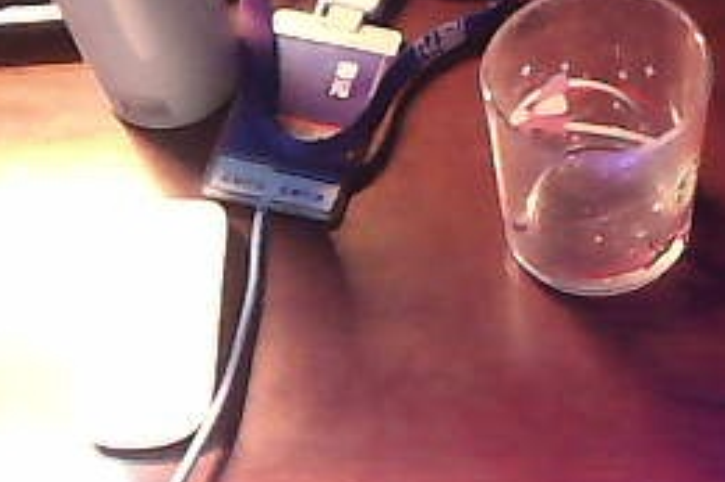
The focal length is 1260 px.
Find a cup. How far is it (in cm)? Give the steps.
Pixel: (600, 73)
Edge pixels: (492, 139), (701, 139)
Size in pixels = 701 - 492 = 209 px
True size ≈ 7.1 cm
Distance from the camera = focal length × true size / size in pixels = 1260 × 7.1 / 209 = 42.8 cm
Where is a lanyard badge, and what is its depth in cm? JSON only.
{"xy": [327, 73], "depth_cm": 55.6}
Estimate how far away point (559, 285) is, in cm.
49.2
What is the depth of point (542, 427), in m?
0.47
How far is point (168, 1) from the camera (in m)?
0.51
